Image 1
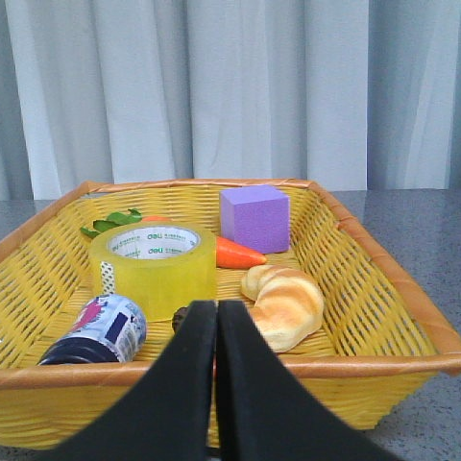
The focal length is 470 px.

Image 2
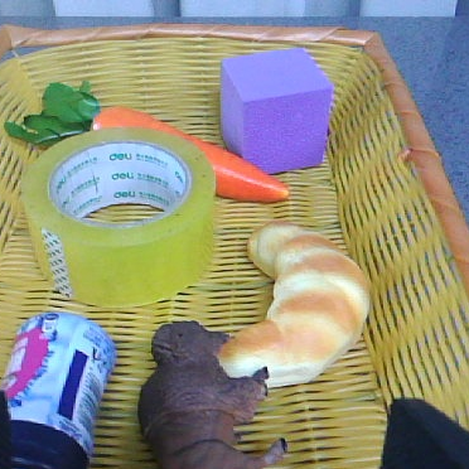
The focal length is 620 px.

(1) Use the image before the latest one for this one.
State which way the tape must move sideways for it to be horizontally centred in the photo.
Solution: right
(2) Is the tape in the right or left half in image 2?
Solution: left
